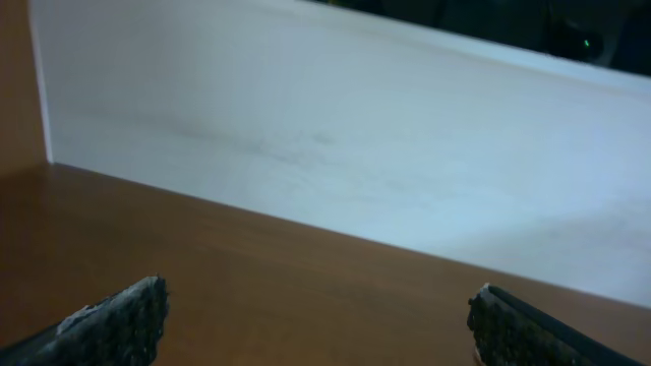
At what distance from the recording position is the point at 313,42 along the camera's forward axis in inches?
21.09

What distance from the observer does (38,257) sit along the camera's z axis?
399 mm

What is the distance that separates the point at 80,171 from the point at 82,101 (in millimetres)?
136

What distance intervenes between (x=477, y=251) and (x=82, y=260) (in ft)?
2.073

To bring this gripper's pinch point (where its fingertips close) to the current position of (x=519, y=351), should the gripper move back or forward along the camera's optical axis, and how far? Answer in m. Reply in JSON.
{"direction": "back", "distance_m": 0.017}

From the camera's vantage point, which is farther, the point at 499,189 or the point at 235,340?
the point at 499,189

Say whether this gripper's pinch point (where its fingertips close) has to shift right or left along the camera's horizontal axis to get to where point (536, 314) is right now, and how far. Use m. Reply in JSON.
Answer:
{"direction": "right", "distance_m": 0.048}

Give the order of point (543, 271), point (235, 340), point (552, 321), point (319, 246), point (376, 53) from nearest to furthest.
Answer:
1. point (552, 321)
2. point (235, 340)
3. point (376, 53)
4. point (319, 246)
5. point (543, 271)

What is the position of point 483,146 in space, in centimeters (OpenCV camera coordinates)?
(27.1, -6.3, 56.7)

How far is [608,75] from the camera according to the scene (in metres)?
0.504

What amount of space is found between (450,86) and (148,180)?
1.897ft

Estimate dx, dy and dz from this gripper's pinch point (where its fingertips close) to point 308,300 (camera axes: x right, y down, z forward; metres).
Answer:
(-0.022, 0.121, 0.341)

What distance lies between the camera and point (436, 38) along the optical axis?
1.713ft

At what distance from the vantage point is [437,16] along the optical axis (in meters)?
0.577

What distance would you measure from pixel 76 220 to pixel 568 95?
79.1cm

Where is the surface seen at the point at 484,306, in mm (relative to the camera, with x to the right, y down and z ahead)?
(45, 35, 94)

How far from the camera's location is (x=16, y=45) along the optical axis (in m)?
0.544

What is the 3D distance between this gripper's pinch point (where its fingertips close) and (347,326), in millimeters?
344

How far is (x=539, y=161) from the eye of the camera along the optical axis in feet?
1.859

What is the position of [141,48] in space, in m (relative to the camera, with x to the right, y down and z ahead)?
(-0.316, -0.232, 0.561)

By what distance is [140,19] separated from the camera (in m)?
0.547

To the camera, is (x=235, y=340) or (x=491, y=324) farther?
(x=235, y=340)

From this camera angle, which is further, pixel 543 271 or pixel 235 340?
pixel 543 271

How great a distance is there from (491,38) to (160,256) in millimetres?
643

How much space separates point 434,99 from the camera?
1.804ft

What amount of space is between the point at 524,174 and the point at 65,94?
83.8 centimetres

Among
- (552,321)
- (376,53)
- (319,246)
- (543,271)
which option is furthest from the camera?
(543,271)
